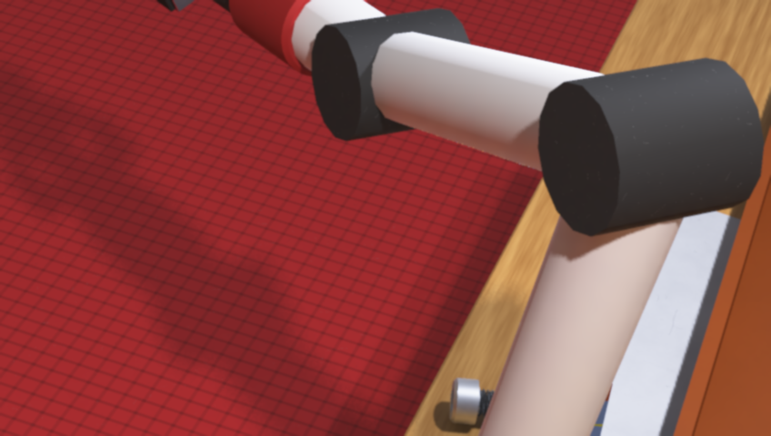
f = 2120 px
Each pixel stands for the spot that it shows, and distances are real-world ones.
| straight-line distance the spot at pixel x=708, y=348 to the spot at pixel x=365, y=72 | 38 centimetres |
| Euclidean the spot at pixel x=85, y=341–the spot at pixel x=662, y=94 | 169 centimetres |
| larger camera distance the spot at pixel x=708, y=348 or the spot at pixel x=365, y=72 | The spot at pixel x=708, y=348 |
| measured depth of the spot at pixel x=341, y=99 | 121 centimetres |
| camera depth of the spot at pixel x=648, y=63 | 188 centimetres |
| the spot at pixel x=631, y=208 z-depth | 89 centimetres |
